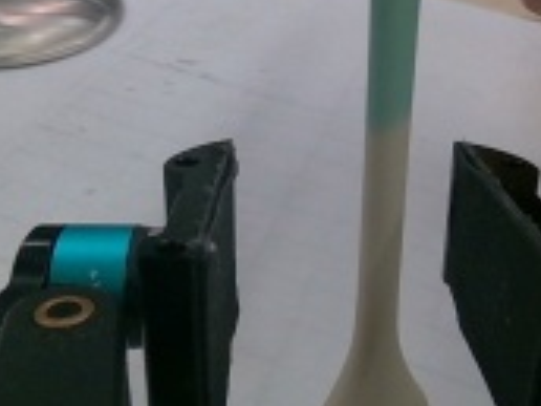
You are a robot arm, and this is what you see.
Q: The point at (127, 58) — depth, in millimetres?
A: 373
Q: The point at (265, 265) — depth, in millimetres?
A: 267
Q: The point at (51, 152) — depth, in millimetres?
A: 303
Q: The point at (482, 303) — depth, in millimetres?
A: 95
Q: The point at (45, 55) — depth, in millimetres?
A: 359
Q: The point at (504, 29) — depth, in millimetres?
A: 459
Q: What's the range from the camera to the point at (111, 247), in millimetres?
A: 83
